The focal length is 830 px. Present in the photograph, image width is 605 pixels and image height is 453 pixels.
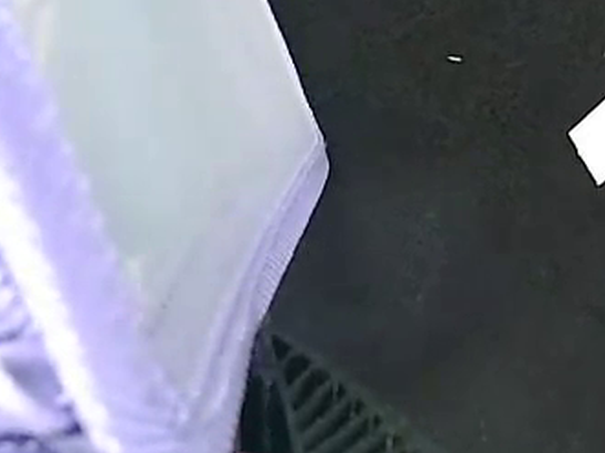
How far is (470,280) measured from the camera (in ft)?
0.914

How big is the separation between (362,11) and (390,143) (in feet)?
0.138

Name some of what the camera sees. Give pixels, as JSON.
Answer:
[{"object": "purple mesh pouch", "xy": [22, 126]}]

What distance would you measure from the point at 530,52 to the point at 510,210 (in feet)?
0.169

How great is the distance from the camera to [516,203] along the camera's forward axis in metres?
0.276

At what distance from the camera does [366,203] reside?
0.271 meters

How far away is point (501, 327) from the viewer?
0.282 m

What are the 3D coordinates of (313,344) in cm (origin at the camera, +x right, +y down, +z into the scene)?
(0.4, 4.0, 27.6)

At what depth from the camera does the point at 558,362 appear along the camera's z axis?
0.286 m

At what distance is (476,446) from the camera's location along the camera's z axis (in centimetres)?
28.8

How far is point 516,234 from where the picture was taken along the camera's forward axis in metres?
0.278

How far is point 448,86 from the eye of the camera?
267mm

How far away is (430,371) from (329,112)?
9.4cm

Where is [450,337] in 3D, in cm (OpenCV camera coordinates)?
(5.0, 3.7, 28.1)

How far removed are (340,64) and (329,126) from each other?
0.020 m
